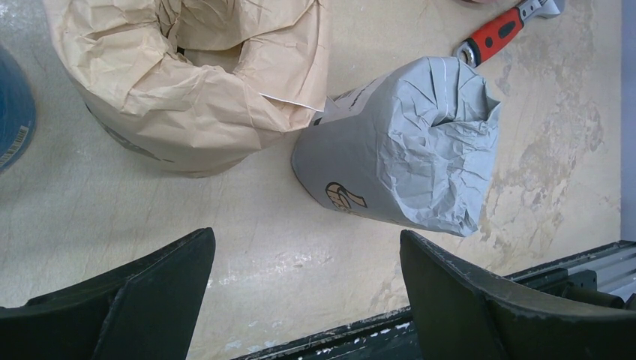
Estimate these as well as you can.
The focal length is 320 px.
Straight-line check: does the tan roll @ <187, 82> lie within 2 in of the fingertips? Write 1 for yes and 0 for no.
Answer:
0
Should the gripper move to the right or to the left in order to line up with the grey roll @ <405, 161>?
Answer:
right
The grey roll @ <405, 161> is where the tan roll @ <187, 82> needs to go. Does it have to move closer to the camera or farther from the camera?
Answer:
farther
In the image, is the tan roll @ <187, 82> down or up with respect to the grey roll @ <405, 161>?
Answer:
up
